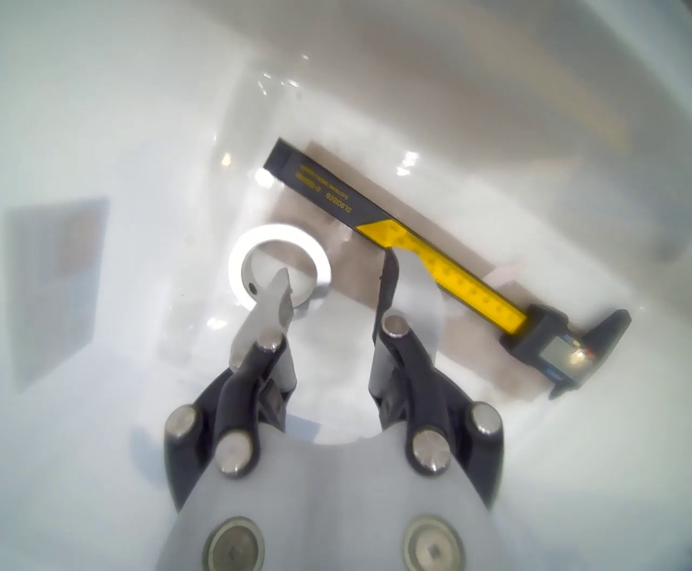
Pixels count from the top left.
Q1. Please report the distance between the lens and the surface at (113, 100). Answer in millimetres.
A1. 114

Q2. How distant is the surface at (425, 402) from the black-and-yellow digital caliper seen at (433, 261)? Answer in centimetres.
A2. 8.0

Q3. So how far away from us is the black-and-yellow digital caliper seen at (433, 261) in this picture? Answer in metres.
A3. 0.131

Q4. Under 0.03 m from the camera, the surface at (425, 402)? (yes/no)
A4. No

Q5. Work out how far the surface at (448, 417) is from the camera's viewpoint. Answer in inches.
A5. 2.7

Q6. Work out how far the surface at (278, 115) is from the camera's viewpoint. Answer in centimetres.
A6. 11.6

